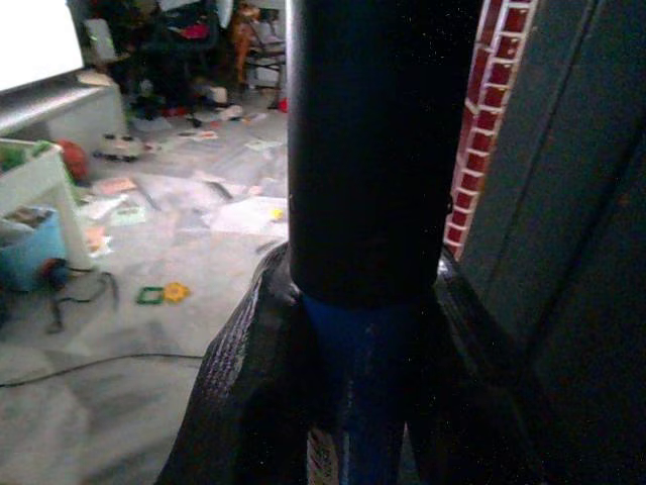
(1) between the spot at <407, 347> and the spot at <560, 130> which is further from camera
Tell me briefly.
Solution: Probably the spot at <560, 130>.
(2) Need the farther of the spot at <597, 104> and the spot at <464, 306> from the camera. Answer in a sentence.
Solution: My answer is the spot at <597, 104>.
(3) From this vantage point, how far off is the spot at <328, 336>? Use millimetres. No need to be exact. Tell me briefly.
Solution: About 67 mm.
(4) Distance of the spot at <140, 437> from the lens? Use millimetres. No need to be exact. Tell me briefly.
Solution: 873 mm or so.
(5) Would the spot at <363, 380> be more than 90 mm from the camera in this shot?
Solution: No.
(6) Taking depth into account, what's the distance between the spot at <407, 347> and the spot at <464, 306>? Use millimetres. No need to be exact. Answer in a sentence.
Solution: It comes to 12 mm.
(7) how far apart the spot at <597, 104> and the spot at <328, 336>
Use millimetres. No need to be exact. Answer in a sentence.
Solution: It comes to 364 mm.
